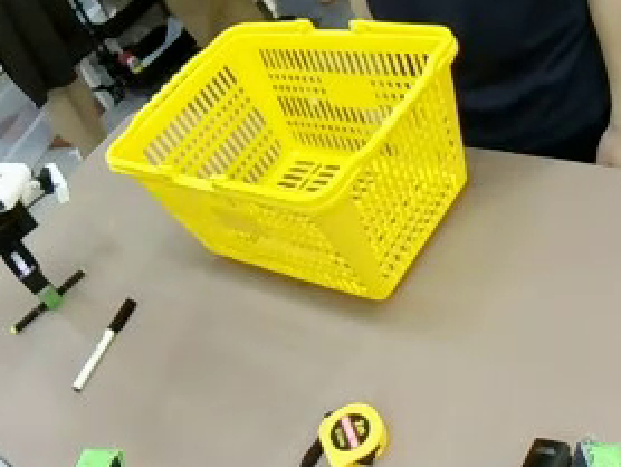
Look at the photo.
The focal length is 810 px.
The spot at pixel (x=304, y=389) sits 79.5 centimetres from the camera.
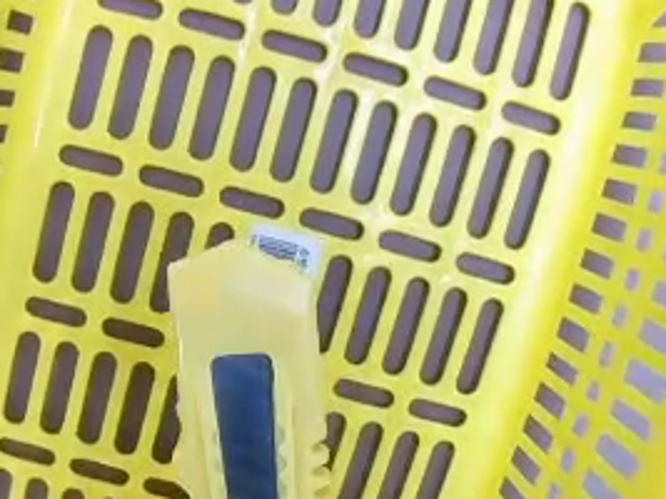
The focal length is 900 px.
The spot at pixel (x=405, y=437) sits 31.5 centimetres from the camera.
